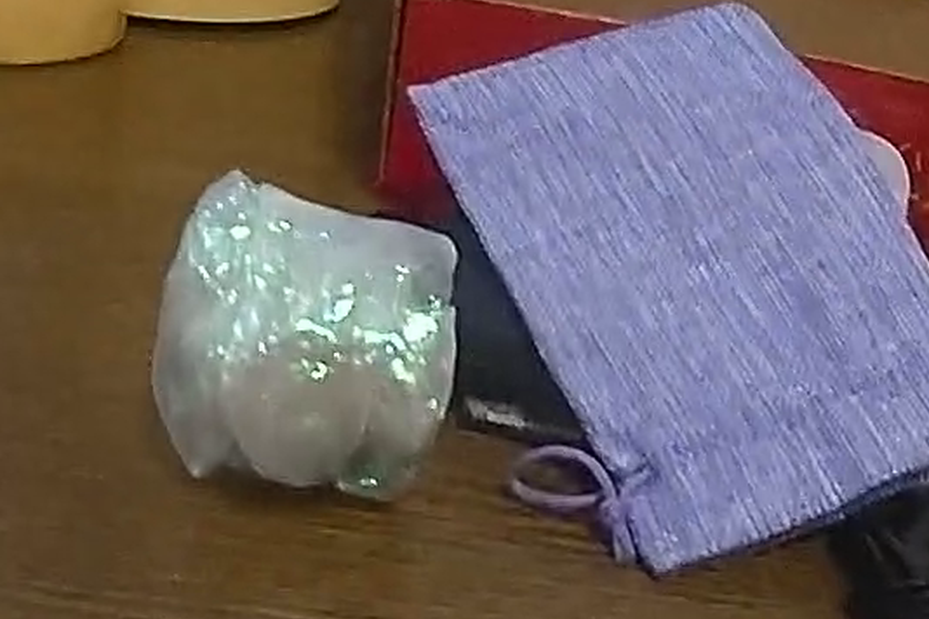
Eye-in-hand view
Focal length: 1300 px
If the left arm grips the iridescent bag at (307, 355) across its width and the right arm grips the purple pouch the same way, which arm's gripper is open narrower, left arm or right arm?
left arm
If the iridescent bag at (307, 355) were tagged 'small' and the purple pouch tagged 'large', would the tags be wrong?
no
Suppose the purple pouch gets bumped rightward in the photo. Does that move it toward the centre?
no
